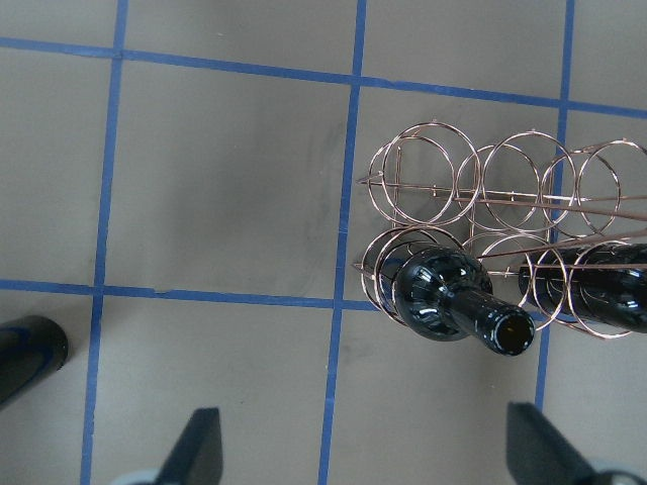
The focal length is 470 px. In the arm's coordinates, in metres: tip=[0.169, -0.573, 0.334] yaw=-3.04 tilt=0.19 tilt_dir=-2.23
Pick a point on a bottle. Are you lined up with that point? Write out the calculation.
Bottle: pixel (610, 297)
Where the gripper would land: (299, 309)
Error right in the picture ≈ 0.239 m
Error up in the picture ≈ 0.018 m
Picture right, in the arm's axes = (cos(yaw), sin(yaw)) = (cos(-3.04), sin(-3.04)) = (-0.995, -0.101)
Picture up, in the arm's axes = (-sin(yaw), cos(yaw)) = (0.101, -0.995)
Move = error right * picture right + error up * picture up = 0.239 * (-0.995, -0.101) + 0.018 * (0.101, -0.995) = (-0.236, -0.042) m
New position = tip + move = (0.169, -0.573) + (-0.236, -0.042) = (-0.067, -0.615) m
Length of the move = sqrt((-0.236)^2 + (-0.042)^2) = 0.240 m
Lined up (within 0.02 m)? 0.240 >= 0.02, so no
